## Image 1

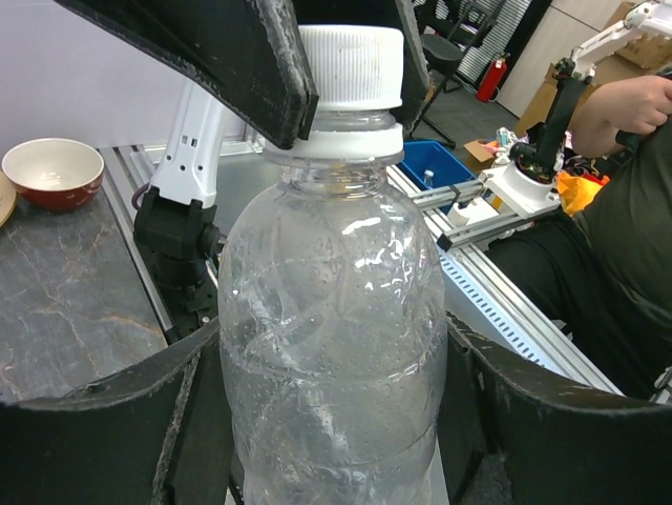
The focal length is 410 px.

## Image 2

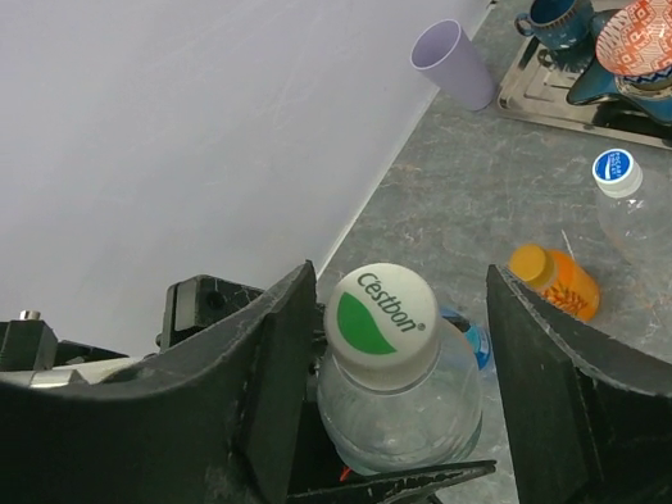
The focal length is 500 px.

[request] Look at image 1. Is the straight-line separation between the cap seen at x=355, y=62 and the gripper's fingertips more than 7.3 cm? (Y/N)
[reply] Y
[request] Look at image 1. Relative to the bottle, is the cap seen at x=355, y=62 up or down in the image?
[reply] Up
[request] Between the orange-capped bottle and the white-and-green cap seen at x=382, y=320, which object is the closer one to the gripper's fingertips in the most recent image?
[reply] The white-and-green cap
